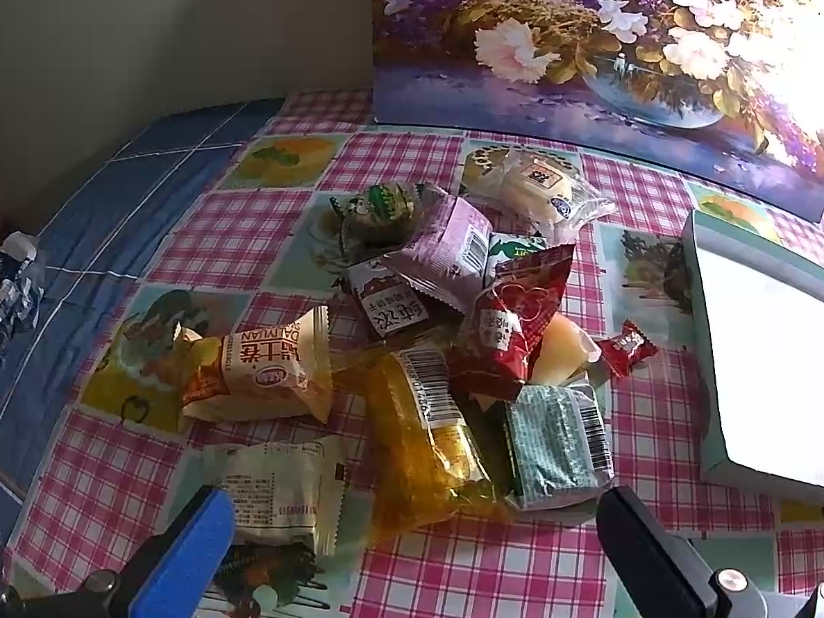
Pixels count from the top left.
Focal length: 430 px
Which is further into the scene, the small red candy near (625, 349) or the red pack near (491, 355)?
That's the small red candy.
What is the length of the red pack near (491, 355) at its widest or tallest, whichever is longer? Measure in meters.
I'd say 0.078 m.
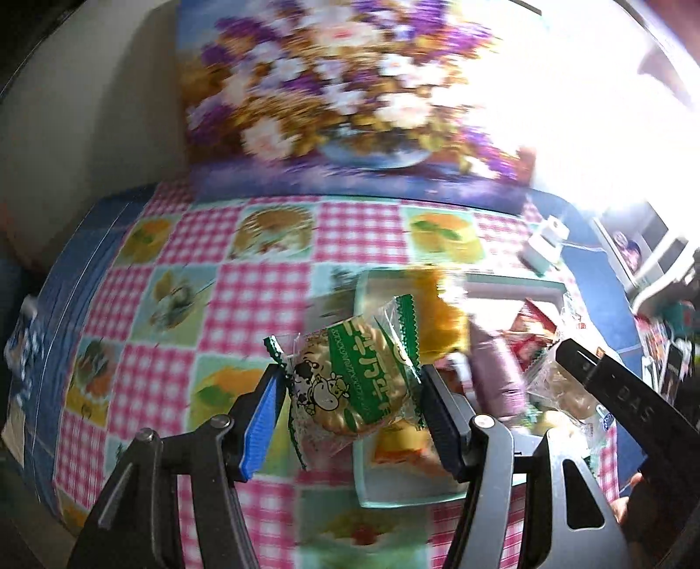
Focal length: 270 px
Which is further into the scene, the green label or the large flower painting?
That's the large flower painting.
